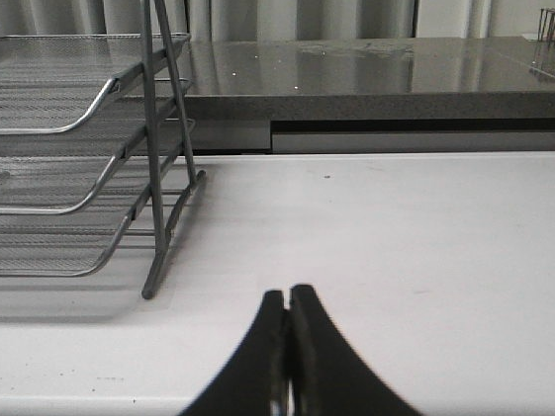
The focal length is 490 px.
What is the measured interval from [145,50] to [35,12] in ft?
3.40

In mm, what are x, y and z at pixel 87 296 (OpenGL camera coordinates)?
(-170, -80, -445)

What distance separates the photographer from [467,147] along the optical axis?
738 mm

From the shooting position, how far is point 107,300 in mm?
440

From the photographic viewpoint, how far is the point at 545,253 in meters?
0.49

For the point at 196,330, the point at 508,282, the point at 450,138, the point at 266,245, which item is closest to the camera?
the point at 196,330

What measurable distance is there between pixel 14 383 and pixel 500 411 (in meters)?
0.34

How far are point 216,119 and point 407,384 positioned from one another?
1.644 ft

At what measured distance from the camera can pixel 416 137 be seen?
28.94 inches

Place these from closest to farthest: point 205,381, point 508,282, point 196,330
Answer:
point 205,381 < point 196,330 < point 508,282

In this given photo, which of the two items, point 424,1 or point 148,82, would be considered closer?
point 148,82

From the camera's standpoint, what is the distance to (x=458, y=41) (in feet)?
3.76

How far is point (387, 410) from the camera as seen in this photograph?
6.7 cm

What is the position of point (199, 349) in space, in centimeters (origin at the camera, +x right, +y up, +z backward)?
(-6.0, -10.9, -38.3)

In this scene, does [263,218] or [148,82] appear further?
[263,218]

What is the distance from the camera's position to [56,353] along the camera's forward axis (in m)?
0.38

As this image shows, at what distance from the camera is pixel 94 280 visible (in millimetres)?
468

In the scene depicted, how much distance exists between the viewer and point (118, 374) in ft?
1.19

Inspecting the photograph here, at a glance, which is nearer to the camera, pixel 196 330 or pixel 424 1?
pixel 196 330

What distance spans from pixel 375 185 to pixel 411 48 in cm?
56.2

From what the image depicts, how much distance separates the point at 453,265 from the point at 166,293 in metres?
0.27

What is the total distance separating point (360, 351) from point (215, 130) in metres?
0.46

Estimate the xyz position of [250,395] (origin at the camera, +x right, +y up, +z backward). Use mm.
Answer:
(-4, -27, -72)
